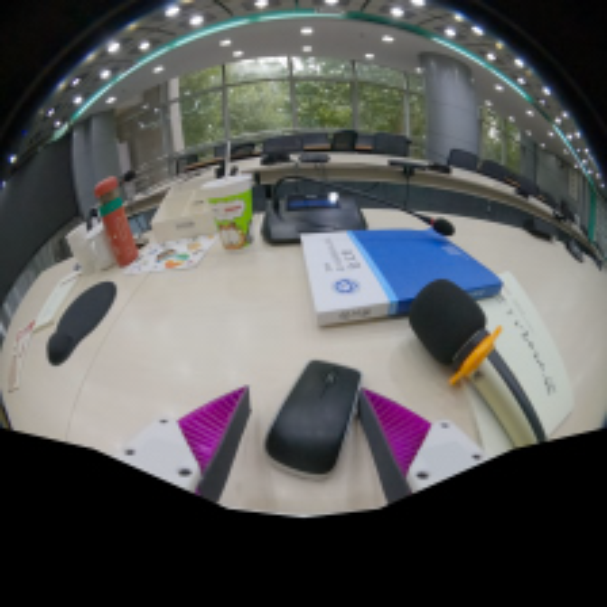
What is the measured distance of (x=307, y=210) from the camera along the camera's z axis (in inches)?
17.72

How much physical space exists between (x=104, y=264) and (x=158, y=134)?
516.6 centimetres

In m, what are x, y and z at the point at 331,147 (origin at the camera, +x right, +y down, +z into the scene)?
(0.306, -1.688, 2.170)

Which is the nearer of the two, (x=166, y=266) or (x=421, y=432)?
(x=421, y=432)

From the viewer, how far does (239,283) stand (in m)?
0.349

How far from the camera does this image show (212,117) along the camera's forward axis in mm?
3452

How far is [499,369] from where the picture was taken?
0.144 meters

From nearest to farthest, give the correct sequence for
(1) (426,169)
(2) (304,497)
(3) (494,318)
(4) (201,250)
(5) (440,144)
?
(2) (304,497) < (3) (494,318) < (4) (201,250) < (1) (426,169) < (5) (440,144)

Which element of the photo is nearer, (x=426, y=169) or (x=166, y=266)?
(x=166, y=266)

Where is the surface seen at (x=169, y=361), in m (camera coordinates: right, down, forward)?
(-0.157, 0.069, 0.239)

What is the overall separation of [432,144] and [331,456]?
4.284 m

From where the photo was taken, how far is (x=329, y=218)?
439 millimetres

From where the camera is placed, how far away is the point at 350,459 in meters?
0.157

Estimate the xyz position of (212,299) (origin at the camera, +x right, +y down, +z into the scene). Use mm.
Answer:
(-131, -5, 323)

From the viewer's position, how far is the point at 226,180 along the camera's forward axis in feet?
1.149

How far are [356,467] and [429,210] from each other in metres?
2.144

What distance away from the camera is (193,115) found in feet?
10.852

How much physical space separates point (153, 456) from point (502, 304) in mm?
414

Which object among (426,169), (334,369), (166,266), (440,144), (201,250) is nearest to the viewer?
(334,369)

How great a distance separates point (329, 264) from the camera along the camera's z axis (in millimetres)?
326

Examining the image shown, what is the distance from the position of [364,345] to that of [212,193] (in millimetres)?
323

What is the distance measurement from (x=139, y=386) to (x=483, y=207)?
8.705 feet

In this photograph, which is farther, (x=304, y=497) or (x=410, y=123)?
(x=410, y=123)
